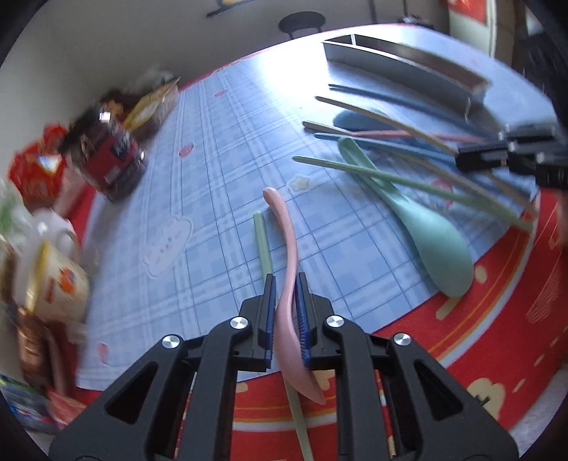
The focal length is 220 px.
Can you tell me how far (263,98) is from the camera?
0.900 ft

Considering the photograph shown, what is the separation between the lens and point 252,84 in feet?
1.039

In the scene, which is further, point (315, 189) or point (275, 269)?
point (315, 189)

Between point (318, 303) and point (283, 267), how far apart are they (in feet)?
0.185

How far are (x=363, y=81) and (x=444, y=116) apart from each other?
12.6cm

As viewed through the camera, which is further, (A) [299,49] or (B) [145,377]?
(A) [299,49]

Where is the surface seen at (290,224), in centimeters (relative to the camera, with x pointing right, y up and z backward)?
(0.4, 0.2, -15.1)

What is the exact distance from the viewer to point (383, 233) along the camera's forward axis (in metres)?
0.139

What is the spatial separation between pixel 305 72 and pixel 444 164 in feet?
0.887

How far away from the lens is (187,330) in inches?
5.56

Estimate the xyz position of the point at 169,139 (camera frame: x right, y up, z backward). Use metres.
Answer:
(-0.184, 0.142, -0.298)

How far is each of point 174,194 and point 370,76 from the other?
0.309m

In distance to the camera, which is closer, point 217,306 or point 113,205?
point 217,306

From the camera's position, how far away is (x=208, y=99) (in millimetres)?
338

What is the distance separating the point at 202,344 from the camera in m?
0.070

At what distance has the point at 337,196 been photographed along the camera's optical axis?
162mm

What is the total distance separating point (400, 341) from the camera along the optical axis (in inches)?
2.49
